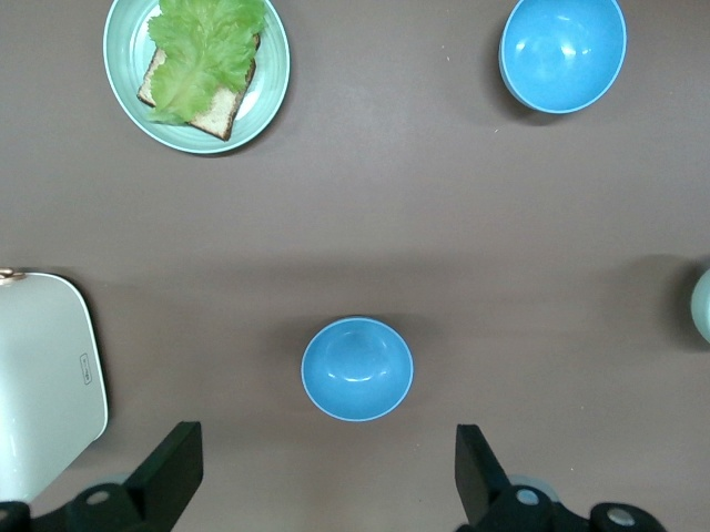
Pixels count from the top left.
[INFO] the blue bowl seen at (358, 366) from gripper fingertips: 401 mm
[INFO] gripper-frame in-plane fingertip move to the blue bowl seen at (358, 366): 10 mm to the right and 97 mm down
